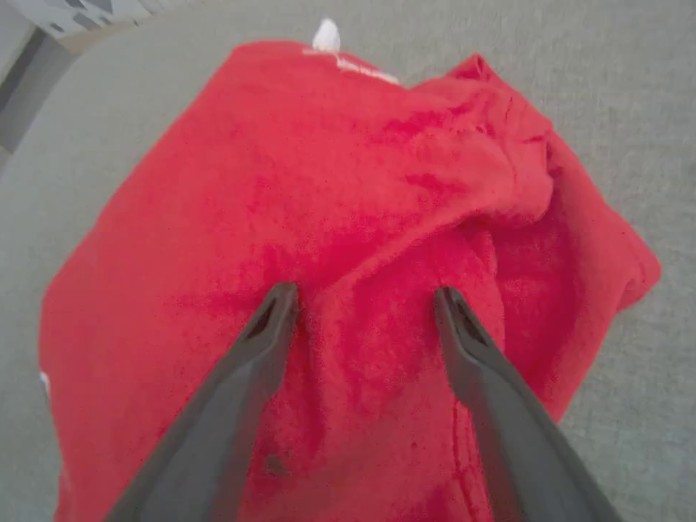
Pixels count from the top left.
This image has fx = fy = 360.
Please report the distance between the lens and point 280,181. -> 12.0 centimeters
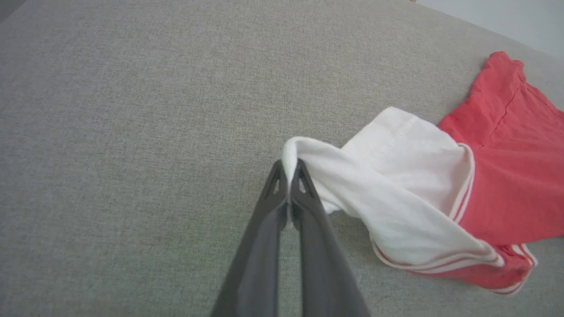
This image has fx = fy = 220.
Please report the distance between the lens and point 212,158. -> 15.1 centimeters
